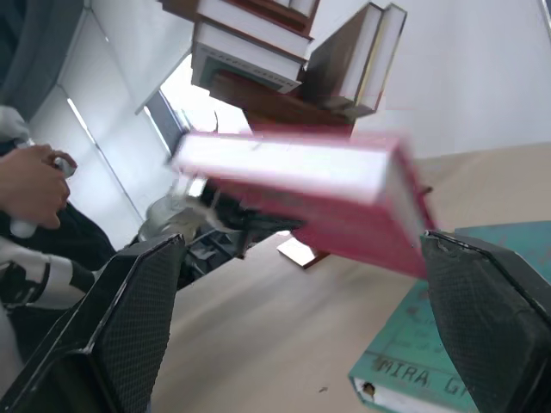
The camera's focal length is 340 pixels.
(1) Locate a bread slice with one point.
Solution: Not in this picture.
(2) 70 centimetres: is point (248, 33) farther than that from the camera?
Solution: Nope.
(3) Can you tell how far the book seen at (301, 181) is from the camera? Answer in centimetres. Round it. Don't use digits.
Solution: Eighteen centimetres.
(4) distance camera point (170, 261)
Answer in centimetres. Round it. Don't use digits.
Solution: Nine centimetres.
